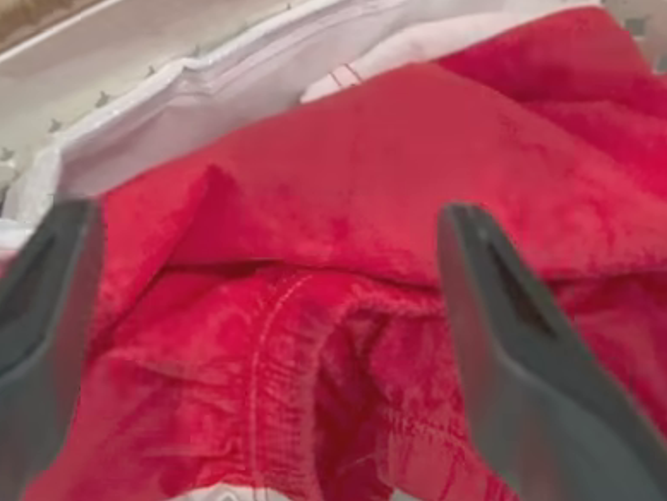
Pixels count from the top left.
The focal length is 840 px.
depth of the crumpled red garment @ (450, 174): 0.197 metres.
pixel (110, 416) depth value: 0.192 metres.
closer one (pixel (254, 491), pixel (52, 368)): Pixel (52, 368).
